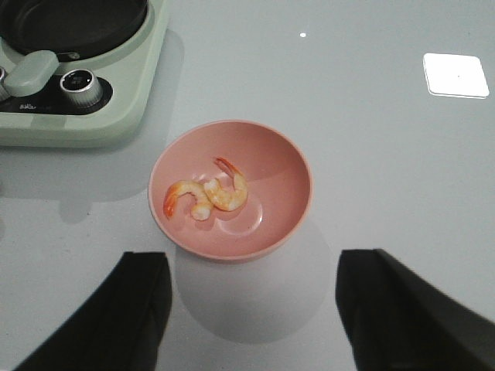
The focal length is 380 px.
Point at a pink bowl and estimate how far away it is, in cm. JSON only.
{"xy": [243, 235], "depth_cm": 34.2}
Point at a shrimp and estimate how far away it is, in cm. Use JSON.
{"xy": [226, 200], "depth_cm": 35.2}
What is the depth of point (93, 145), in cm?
37.1
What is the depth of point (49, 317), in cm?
31.4
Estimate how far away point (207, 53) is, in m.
0.489
